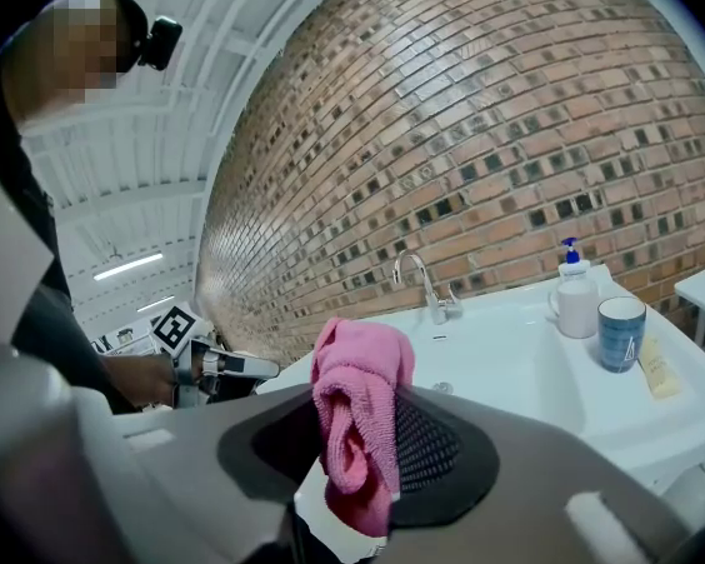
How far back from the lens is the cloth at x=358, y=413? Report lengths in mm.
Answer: 82 millimeters
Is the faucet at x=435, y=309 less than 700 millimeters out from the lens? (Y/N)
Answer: Y
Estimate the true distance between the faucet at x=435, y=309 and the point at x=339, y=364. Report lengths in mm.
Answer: 519 millimeters
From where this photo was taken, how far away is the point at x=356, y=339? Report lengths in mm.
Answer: 106 millimeters
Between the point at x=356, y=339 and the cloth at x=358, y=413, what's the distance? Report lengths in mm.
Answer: 40 millimeters
